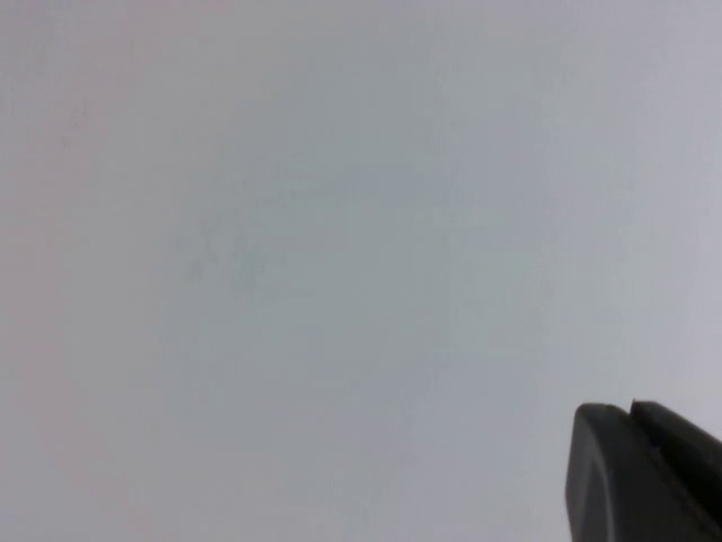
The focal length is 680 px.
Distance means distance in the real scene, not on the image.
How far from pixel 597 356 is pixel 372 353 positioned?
0.188 meters

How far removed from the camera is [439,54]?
0.557 metres

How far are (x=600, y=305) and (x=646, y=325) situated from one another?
0.042 meters

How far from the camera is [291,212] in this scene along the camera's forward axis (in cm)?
57.1

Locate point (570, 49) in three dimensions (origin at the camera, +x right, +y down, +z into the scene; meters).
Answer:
(0.166, -0.183, 0.555)

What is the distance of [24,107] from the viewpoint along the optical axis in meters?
0.567

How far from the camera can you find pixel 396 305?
0.575 meters

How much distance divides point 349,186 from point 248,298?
126 mm

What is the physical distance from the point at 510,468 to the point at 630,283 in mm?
184

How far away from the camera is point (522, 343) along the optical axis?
577 mm

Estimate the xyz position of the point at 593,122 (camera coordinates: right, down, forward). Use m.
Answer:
(0.188, -0.126, 0.562)

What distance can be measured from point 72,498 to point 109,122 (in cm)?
31.8

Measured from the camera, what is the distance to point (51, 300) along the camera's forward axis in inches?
22.79

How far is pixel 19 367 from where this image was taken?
22.92 inches

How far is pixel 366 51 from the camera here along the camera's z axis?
0.558m

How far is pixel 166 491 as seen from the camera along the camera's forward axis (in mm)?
587

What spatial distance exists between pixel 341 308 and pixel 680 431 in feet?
1.578

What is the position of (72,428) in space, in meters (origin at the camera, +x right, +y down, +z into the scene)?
(-0.245, 0.128, 0.585)
